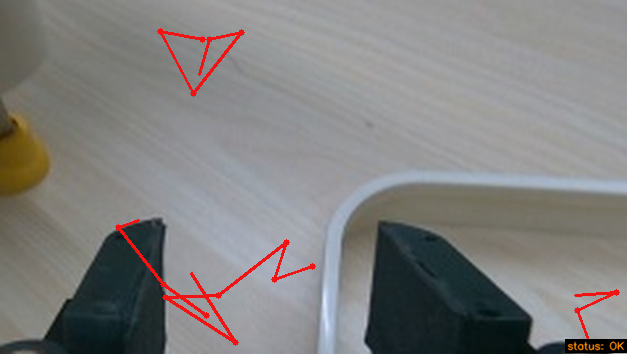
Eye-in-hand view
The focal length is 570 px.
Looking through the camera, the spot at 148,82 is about 32.2 cm away.
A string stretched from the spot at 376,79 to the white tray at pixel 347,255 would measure 12.2 cm.
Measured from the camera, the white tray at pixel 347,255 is 24.8 cm away.
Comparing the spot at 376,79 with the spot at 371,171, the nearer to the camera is the spot at 371,171.
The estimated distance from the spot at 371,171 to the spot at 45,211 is 15.6 cm.
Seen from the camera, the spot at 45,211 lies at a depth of 25.4 cm.
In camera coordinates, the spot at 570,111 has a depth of 31.9 cm.
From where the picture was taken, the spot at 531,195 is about 25.4 cm away.
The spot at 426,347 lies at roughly 8.4 cm from the camera.
